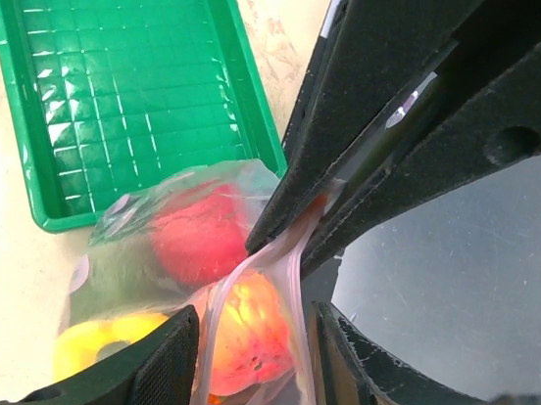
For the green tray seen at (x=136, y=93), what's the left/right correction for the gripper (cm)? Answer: Maybe 15.8 cm left.
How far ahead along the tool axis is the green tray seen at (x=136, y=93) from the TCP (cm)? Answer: Looks like 36.2 cm.
